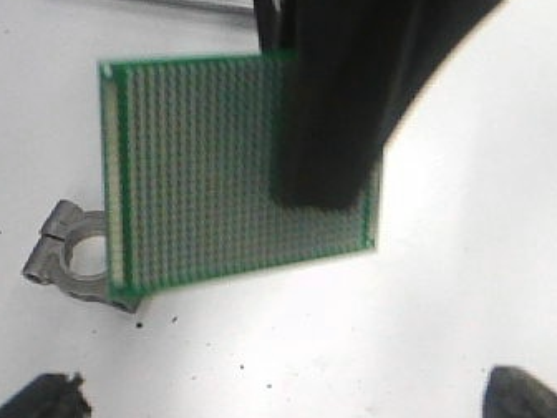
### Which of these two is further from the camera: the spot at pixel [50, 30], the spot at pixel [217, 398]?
The spot at pixel [50, 30].

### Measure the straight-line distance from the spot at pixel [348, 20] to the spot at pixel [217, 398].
19.0 centimetres.

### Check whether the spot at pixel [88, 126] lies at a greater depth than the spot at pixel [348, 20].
Yes.

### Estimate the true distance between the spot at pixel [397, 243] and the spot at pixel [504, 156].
6.9 centimetres.

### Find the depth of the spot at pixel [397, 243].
35.9 centimetres.

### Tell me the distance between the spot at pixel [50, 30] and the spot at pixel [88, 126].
7.0 centimetres.

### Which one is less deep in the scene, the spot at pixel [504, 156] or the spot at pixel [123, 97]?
The spot at pixel [123, 97].

